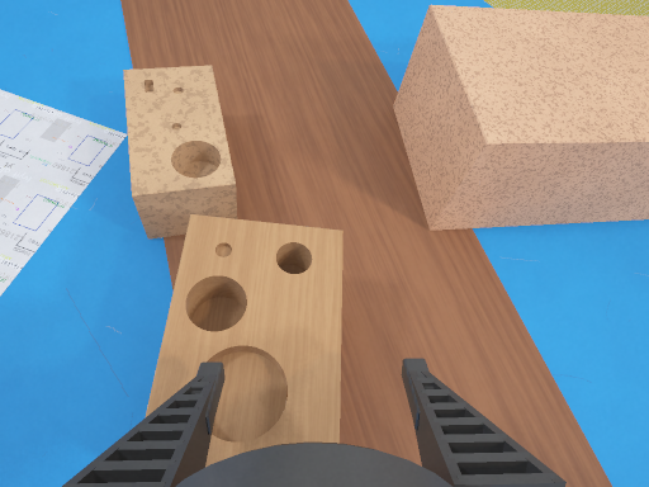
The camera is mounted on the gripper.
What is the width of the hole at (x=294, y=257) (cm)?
approximately 1.8 centimetres
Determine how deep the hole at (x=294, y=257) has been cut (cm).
approximately 2.4 centimetres
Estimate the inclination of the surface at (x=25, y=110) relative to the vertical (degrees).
approximately 90°
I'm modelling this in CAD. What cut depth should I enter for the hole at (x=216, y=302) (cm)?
approximately 2.5 centimetres
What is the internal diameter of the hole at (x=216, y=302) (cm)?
approximately 2.7 centimetres
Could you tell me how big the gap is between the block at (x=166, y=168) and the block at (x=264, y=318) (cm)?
approximately 2.8 centimetres
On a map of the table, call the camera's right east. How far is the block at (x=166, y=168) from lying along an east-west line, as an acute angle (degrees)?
approximately 75°
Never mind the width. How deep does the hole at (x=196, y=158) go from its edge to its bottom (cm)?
approximately 1.9 centimetres
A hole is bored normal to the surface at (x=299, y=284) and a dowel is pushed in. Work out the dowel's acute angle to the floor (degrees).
approximately 90°
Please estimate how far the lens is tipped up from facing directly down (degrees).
approximately 31°
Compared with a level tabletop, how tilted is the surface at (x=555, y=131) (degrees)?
approximately 0°
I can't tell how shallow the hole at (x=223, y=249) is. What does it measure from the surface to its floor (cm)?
approximately 0.3 centimetres
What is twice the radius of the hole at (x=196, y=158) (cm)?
approximately 2.8 centimetres
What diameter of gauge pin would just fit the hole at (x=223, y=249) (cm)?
approximately 0.8 centimetres
